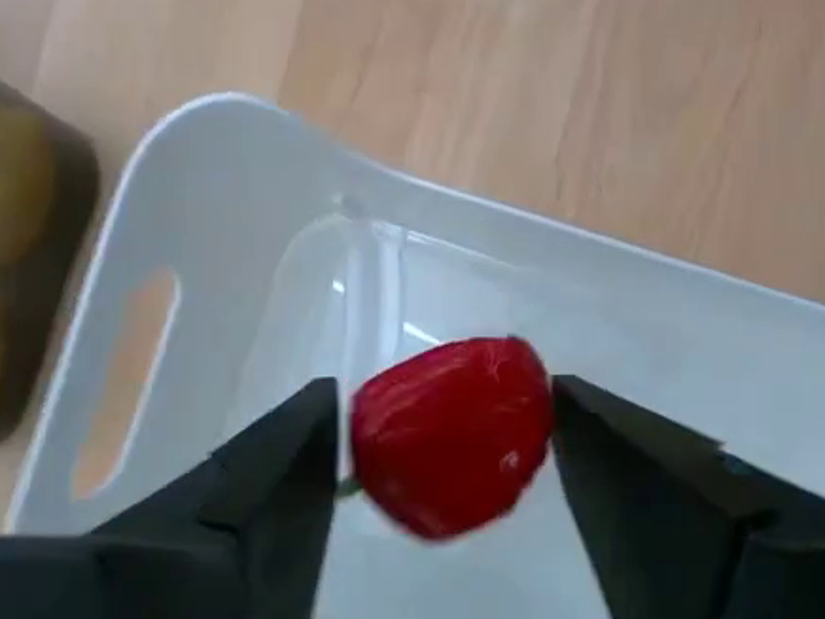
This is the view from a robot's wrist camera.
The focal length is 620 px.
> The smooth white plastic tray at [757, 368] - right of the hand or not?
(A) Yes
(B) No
(A)
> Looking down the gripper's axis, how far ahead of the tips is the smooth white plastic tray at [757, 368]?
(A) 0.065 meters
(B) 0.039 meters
(A)
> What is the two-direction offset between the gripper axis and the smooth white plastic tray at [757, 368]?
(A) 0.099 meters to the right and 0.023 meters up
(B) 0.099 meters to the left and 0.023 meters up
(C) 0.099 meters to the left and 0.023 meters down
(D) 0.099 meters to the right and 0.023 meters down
(D)
